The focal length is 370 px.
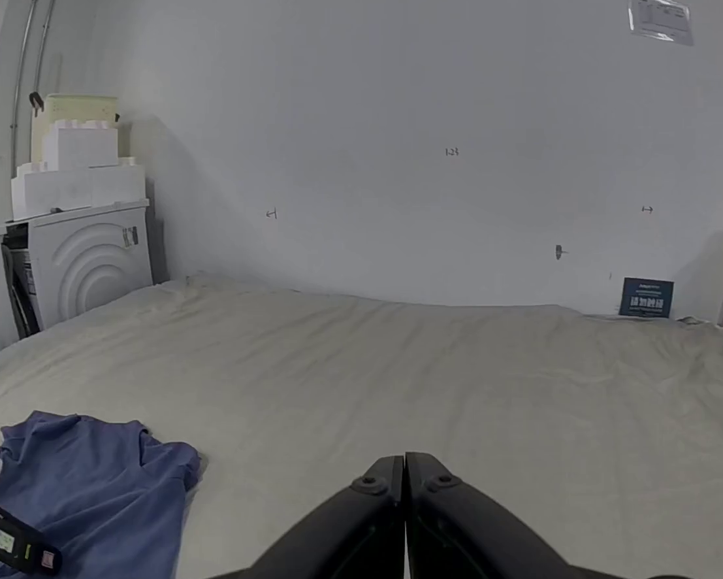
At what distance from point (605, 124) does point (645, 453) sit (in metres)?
0.904

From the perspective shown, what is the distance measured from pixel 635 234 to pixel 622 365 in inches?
19.66

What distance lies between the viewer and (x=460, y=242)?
1087 mm

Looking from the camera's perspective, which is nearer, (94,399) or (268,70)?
(94,399)

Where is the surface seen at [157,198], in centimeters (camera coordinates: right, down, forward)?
(-95.1, -41.2, 153.6)

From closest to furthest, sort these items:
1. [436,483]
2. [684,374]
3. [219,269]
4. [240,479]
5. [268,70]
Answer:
[436,483]
[240,479]
[684,374]
[268,70]
[219,269]

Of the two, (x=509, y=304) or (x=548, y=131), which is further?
(x=509, y=304)

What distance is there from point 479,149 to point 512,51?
0.324m

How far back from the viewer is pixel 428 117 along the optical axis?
3.389 ft

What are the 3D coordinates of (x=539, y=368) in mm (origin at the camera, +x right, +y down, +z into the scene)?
(339, 152, 647)

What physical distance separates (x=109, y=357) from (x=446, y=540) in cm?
90.0

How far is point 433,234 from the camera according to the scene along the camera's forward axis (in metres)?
1.115

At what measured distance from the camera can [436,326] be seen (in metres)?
0.896

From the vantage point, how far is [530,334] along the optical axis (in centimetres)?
81.3

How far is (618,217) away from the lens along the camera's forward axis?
0.891 m

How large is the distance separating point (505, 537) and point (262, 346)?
0.776m

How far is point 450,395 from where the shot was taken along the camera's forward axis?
586mm

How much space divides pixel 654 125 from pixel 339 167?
0.995 metres

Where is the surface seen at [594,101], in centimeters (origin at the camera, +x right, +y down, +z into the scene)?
(64.9, -55.2, 83.5)

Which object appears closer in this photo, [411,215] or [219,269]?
[411,215]

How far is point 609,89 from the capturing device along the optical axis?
2.647 ft

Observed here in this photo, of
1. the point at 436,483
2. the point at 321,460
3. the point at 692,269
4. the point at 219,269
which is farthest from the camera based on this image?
the point at 219,269

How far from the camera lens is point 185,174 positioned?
1434 millimetres
